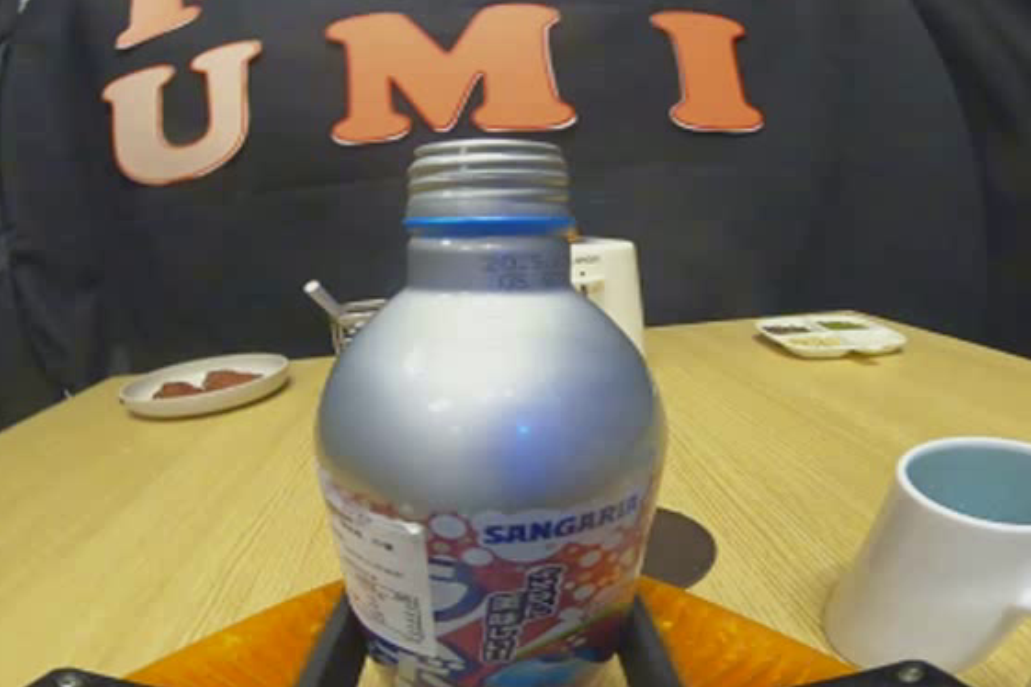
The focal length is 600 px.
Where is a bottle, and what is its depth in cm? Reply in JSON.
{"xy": [489, 463], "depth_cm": 8.6}
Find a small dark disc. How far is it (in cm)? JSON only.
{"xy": [682, 548], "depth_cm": 23.7}
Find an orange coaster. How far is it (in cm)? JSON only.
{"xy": [752, 647], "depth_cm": 9.5}
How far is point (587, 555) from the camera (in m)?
0.095
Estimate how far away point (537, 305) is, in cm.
9.4
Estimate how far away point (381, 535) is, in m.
0.095
